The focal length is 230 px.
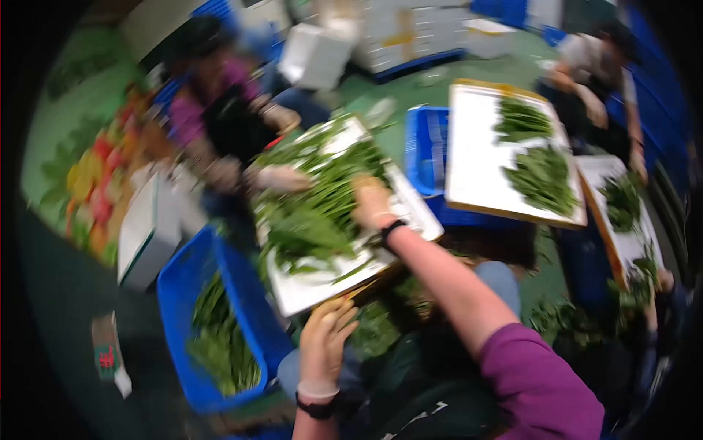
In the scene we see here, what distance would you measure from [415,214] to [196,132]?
0.732m

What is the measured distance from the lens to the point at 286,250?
1.942 ft

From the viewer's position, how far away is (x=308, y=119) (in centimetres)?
127.5

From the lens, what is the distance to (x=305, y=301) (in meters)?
0.521

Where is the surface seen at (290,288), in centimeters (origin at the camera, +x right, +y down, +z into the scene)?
(-18.7, 18.9, 54.7)

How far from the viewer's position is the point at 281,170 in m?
0.584

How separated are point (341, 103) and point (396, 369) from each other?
1552 mm

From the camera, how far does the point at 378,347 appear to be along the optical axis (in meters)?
0.728

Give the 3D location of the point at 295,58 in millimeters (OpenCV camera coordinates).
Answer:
(-523, -1248, 1404)

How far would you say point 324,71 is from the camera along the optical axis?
1.442 meters

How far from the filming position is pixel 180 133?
0.537 meters

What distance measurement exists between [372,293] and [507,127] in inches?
32.59

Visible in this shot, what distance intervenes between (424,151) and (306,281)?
54.7 centimetres

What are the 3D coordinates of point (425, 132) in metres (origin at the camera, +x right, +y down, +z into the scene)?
(0.233, -0.307, 0.764)

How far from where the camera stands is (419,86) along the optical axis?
4.471ft

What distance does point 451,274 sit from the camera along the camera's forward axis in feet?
1.134
